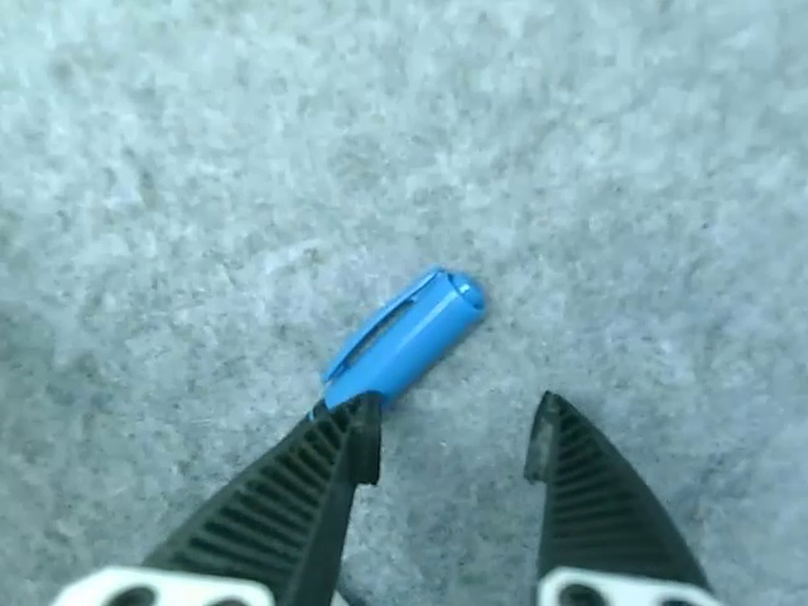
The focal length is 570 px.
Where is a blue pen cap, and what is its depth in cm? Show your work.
Pixel: (404, 338)
Opposite edges: (375, 315), (424, 369)
Size in pixels = √((424 − 375)² + (369 − 315)²) = 73 px
Physical size ≈ 1.5 cm
Distance from the camera = focal length × physical size ÷ size in pixels = 570 × 1.5 ÷ 73 = 11.7 cm
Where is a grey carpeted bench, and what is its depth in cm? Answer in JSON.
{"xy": [190, 152], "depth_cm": 11.3}
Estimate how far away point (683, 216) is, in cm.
11.2
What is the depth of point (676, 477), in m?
0.135
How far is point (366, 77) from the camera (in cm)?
10.6
